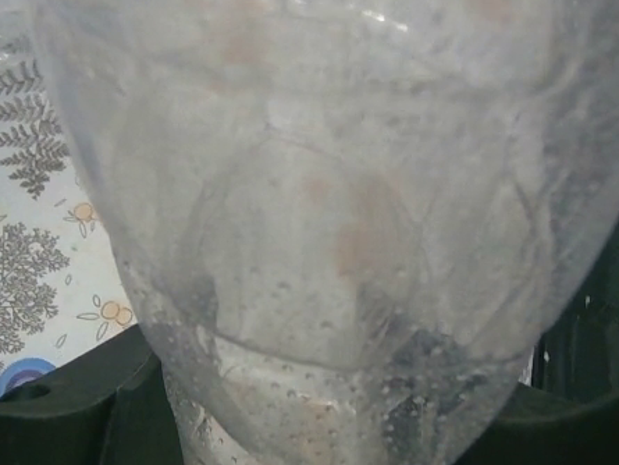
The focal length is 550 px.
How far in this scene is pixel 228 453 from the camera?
2.30 inches

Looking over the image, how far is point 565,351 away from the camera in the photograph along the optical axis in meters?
0.325

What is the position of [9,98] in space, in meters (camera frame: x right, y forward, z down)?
(-0.184, 0.324, -0.082)

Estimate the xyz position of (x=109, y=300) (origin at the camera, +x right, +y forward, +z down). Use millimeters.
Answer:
(-105, 283, 35)

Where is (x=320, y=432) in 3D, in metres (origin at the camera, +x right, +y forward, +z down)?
(0.001, 0.052, 0.019)

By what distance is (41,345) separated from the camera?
266 mm

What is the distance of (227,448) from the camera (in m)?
0.058

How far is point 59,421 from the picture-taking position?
5.4 centimetres

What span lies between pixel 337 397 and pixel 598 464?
0.021m

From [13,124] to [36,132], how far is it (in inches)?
0.60

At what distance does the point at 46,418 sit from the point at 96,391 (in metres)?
0.023

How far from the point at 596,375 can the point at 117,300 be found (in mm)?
276

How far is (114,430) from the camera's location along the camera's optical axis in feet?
0.230

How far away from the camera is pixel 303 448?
0.053 meters

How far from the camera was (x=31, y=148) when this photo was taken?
0.312 meters

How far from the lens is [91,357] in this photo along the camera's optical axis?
0.297 ft

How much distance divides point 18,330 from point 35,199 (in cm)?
7.5
